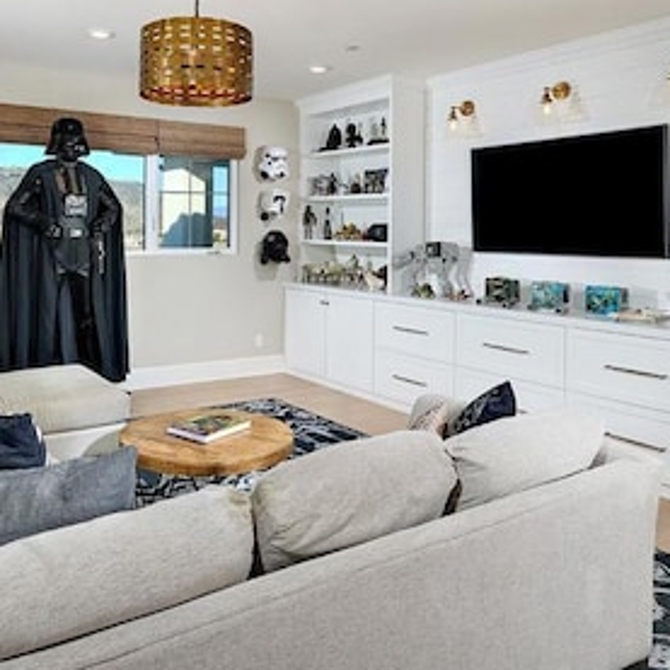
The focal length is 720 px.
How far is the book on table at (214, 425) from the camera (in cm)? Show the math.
Opposite edges: (171, 436), (245, 415)
Actual size ~ 30.2 cm
Size in the image = sqrt((245 - 171)**2 + (436 - 415)**2) = 77 px
Distance = focal length * actual size / size in the image = 720 * 30.2 / 77 = 282.4 cm
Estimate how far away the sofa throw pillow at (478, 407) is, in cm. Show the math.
Opposite edges: (445, 431), (517, 407)
Actual size ~ 23.5 cm
Size in the image = sqrt((517 - 445)**2 + (431 - 407)**2) = 76 px
Distance = focal length * actual size / size in the image = 720 * 23.5 / 76 = 222.6 cm
